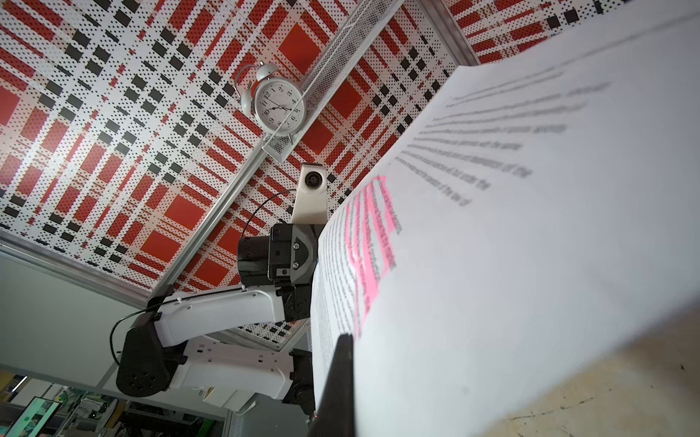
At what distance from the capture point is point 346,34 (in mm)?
547

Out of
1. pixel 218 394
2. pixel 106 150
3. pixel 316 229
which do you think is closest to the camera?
pixel 316 229

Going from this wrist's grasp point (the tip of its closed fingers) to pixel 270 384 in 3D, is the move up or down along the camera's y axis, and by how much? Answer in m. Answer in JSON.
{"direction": "down", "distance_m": 0.241}

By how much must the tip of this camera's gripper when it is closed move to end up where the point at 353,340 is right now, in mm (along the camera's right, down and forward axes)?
(0, -9, -9)

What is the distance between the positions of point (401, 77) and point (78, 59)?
68.8 cm

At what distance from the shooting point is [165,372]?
0.36 metres

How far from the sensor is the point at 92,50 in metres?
0.48

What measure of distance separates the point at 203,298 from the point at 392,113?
593 millimetres

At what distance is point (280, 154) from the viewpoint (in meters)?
0.54

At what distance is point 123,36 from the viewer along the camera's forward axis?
48.4cm

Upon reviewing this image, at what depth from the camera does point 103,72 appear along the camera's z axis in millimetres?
495

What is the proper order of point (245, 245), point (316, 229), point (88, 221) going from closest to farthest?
point (316, 229) → point (245, 245) → point (88, 221)

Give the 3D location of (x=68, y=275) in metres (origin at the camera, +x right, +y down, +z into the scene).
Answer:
(-0.689, 0.138, 0.594)

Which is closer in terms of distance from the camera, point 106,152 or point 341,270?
point 341,270

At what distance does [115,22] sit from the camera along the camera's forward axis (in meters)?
0.47

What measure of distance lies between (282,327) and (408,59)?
85.3 centimetres

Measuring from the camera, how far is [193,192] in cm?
62.0

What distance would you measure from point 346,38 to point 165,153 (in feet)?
1.60

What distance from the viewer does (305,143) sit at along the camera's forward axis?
2.137 feet

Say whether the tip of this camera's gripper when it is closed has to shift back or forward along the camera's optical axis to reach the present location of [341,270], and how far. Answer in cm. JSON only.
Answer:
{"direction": "forward", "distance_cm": 2.2}

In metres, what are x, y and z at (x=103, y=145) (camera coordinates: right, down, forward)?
(-0.548, -0.143, 0.537)

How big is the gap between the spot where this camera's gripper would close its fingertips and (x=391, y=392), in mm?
33

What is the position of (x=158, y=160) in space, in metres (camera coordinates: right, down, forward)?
(-0.456, -0.120, 0.574)

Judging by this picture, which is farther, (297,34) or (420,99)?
(420,99)

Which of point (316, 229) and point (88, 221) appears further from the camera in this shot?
point (88, 221)

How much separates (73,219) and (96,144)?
0.18m

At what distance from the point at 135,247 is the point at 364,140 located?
659 mm
